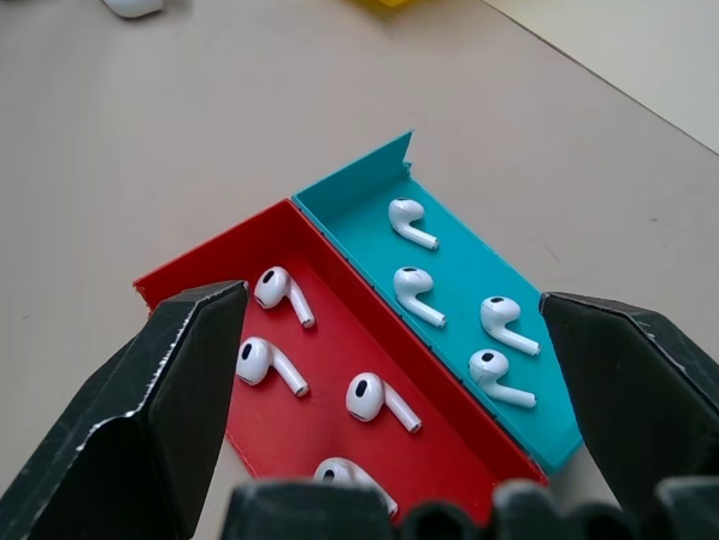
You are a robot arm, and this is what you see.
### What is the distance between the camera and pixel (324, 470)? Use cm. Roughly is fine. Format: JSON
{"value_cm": 17}

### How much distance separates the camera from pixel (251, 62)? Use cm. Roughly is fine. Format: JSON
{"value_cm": 31}

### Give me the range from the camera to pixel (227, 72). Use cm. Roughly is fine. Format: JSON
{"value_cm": 30}

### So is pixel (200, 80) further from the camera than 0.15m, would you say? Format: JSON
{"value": true}

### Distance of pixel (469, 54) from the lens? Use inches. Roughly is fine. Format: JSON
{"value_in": 13}

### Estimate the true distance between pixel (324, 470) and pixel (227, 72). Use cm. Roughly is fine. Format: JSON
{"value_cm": 24}

